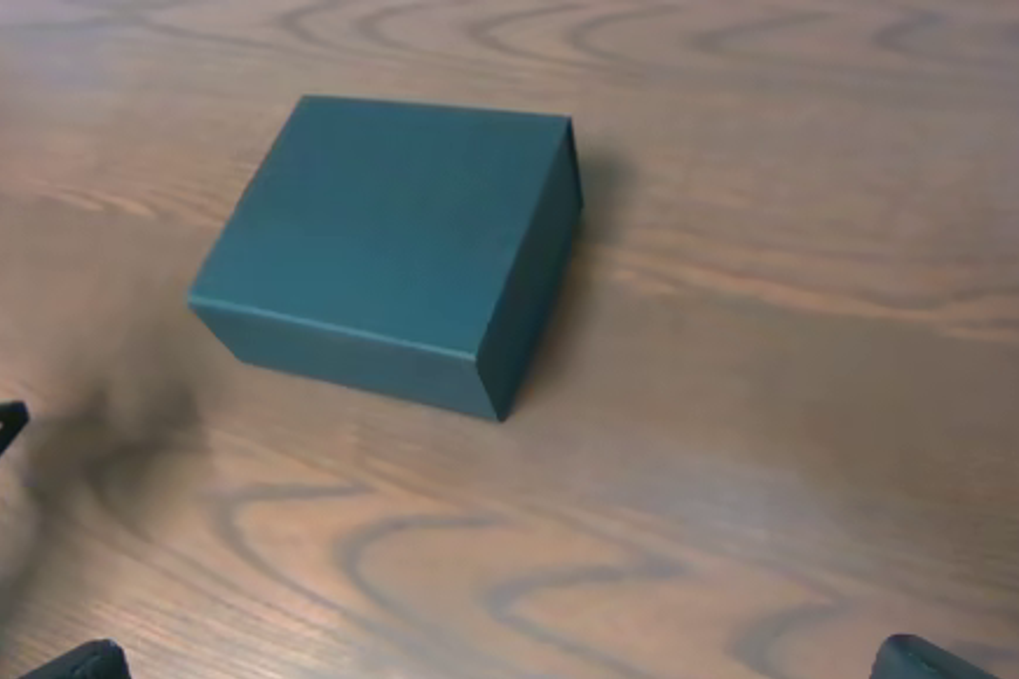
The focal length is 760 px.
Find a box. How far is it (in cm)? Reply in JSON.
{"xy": [373, 289], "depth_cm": 44.7}
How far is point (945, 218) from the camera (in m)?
0.49
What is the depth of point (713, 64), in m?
0.59
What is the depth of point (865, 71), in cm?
55.5
